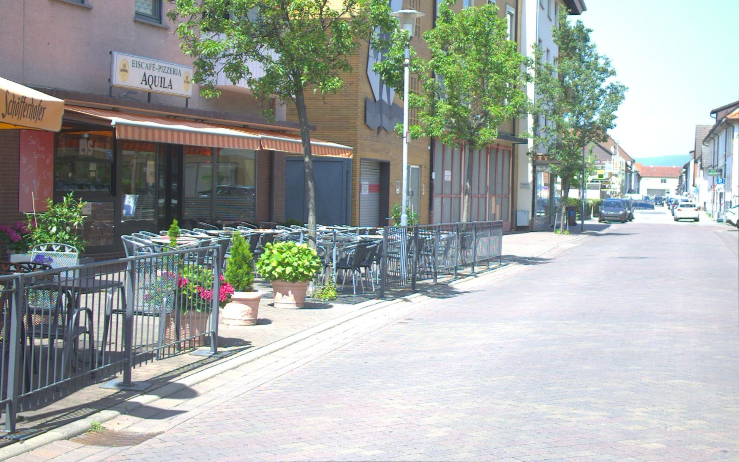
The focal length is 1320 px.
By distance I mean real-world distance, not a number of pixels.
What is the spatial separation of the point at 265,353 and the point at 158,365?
1512mm

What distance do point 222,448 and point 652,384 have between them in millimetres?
4200

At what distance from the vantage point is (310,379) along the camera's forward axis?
11.2 meters

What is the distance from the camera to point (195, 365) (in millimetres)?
11653

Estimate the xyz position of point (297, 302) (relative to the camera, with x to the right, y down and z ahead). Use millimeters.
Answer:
(-873, 942, 16561)

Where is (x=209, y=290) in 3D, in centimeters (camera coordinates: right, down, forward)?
(-150, 61, 1257)

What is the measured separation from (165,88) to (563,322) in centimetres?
1094

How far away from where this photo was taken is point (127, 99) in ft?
74.4

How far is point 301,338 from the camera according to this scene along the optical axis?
45.4 ft

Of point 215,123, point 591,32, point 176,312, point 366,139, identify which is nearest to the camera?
point 176,312

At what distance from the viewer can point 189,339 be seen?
1239cm

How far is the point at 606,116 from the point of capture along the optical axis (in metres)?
53.2

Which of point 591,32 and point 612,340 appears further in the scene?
point 591,32

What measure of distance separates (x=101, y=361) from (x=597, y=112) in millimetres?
43392

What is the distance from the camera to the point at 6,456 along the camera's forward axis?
7906mm

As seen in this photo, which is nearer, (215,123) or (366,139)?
(215,123)

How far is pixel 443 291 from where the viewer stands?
21.1 meters

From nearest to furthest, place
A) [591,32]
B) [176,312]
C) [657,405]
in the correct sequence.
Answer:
[657,405], [176,312], [591,32]

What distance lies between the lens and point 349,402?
396 inches

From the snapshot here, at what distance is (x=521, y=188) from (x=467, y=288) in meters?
32.5

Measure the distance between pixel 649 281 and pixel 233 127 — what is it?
8436mm

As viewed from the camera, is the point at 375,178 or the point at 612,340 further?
the point at 375,178

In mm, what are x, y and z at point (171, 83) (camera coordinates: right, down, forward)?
(-3615, -2632, 24411)
